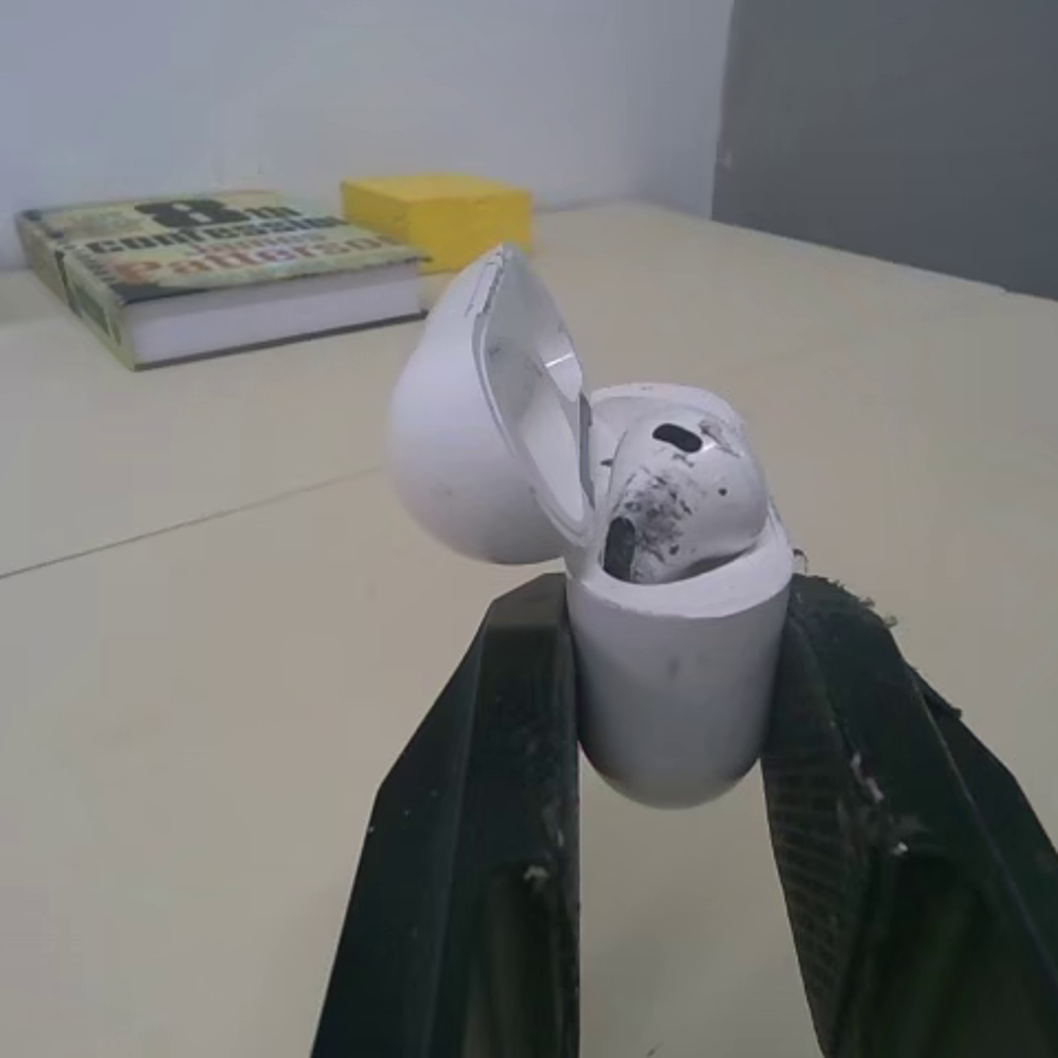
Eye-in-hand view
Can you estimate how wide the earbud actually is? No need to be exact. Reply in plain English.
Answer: I'd put it at 14 mm.
